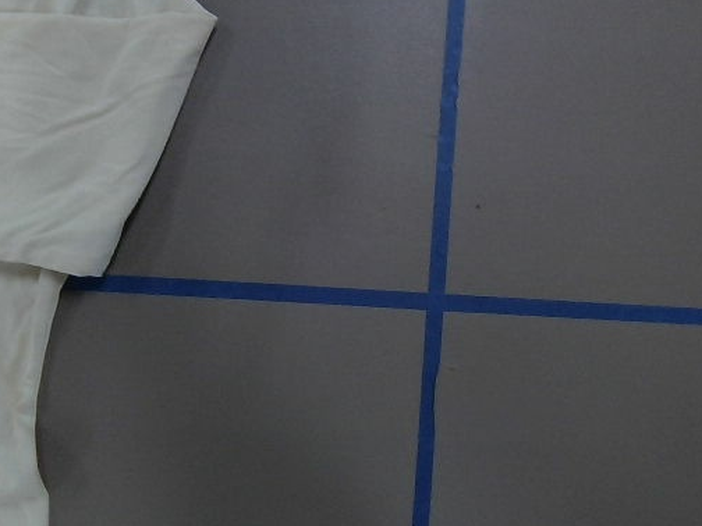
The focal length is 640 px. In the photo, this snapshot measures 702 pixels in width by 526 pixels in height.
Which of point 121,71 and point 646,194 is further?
point 646,194

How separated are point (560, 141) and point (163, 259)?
23.9cm

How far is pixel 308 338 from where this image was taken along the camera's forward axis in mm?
365

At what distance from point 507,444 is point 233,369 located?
163mm

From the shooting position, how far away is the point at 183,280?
360mm

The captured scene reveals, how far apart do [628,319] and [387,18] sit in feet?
0.736

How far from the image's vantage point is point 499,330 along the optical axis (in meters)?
0.374

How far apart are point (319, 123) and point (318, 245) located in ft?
0.231

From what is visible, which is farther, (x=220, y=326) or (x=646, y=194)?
(x=646, y=194)

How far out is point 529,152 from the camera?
0.379m

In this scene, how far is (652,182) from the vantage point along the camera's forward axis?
385 mm

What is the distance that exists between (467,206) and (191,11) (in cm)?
19.2

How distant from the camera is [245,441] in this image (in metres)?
0.359

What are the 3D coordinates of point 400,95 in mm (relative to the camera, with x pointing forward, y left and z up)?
(374, -28, 97)

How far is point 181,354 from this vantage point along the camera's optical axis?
0.358m

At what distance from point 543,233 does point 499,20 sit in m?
0.127

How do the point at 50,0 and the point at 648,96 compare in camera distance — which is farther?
the point at 648,96

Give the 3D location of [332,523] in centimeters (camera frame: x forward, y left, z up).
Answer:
(36.2, 1.1, -14.8)

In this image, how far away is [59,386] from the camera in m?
0.351

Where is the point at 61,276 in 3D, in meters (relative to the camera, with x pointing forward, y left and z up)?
(0.350, 0.159, -0.007)

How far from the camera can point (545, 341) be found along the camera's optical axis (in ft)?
1.234
